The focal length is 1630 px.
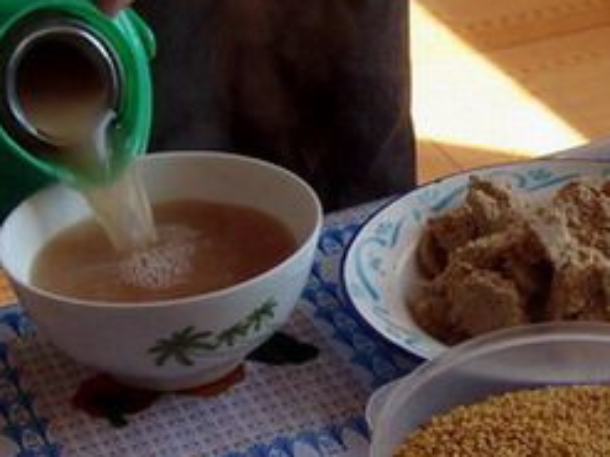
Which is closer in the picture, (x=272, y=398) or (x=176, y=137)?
(x=272, y=398)

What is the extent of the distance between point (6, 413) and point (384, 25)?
0.74 meters

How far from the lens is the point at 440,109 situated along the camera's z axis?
2162 millimetres

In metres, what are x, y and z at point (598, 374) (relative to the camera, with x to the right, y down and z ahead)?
(0.13, 0.07, 0.74)

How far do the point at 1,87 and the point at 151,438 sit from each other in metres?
0.18

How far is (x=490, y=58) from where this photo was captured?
2.28 m

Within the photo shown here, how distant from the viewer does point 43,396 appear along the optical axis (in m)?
0.84

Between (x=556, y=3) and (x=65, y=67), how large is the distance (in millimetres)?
1693

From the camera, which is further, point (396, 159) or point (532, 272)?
point (396, 159)

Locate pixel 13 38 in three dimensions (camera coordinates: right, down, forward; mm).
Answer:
(-127, -84, 753)

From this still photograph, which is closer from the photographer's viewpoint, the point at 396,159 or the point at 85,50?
the point at 85,50

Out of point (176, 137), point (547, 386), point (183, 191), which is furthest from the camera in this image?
point (176, 137)

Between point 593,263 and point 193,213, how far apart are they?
22 centimetres

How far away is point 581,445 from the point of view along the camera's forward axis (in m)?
0.68

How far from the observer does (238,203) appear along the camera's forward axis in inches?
34.5

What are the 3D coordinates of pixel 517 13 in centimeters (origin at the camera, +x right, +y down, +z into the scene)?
(31, -32, 240)

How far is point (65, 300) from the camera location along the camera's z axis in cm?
77

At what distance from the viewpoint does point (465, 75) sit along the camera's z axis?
88.3 inches

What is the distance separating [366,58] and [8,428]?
2.41 ft

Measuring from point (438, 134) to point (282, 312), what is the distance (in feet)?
4.31

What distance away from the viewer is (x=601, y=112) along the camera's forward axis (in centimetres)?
209

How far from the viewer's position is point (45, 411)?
82 centimetres

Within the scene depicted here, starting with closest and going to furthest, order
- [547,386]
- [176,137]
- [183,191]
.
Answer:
[547,386]
[183,191]
[176,137]
